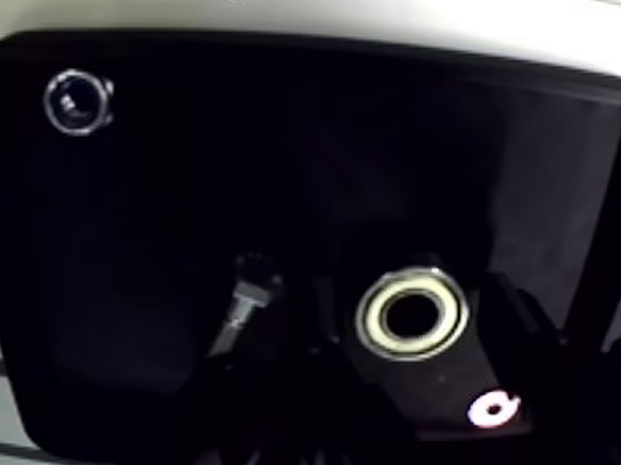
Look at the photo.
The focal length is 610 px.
So how far away from us is point <586, 37> in this picture, in centimetres?
15.3cm
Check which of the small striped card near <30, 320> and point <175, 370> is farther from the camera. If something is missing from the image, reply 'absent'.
absent
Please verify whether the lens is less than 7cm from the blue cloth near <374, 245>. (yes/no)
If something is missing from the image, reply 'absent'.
absent
Along the viewing direction, how far away is point <145, 283>, in centimetres?
17.6cm
Locate a black tray and estimate the distance from the camera (centimetres). If something is missing from the image, reply 'absent'.
<269, 140>, 15.9cm
